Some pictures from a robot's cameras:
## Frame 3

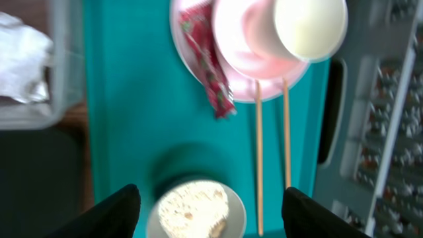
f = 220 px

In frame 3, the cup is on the right.
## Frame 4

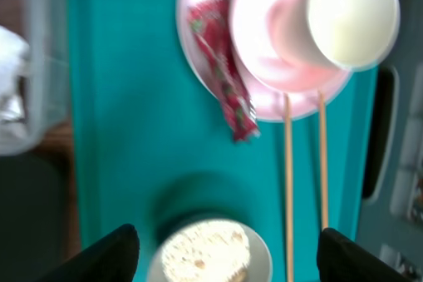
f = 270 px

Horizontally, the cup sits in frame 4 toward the right.
